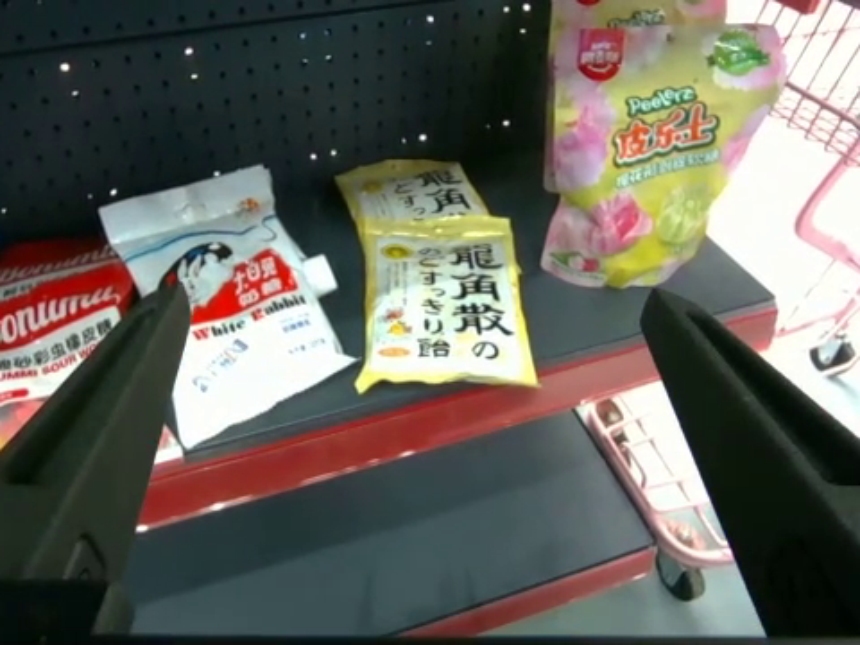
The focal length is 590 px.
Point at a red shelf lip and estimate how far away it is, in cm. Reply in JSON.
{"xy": [194, 490], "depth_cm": 40.2}
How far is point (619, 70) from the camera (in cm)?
42.3
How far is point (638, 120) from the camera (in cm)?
43.1
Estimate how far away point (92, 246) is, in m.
0.536
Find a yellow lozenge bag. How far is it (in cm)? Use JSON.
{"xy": [445, 332], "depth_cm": 44.1}
